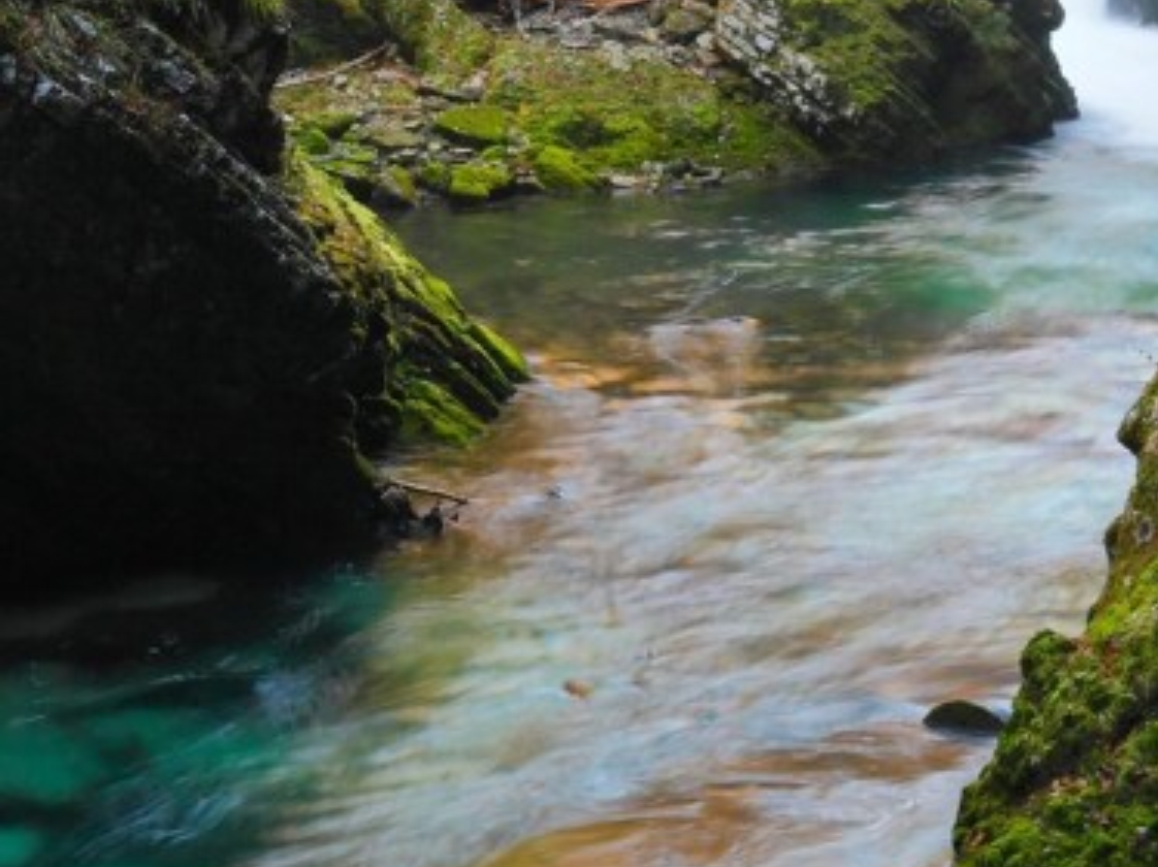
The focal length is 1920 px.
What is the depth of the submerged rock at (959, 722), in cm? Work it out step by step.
Edges: (924, 714), (1006, 723)
Actual size ≈ 34.0 cm
Apparent size = √((1006 − 924)² + (723 − 714)²) = 82 px
Distance from the camera = focal length × actual size ÷ apparent size = 1920 × 34.0 ÷ 82 = 796.1 cm
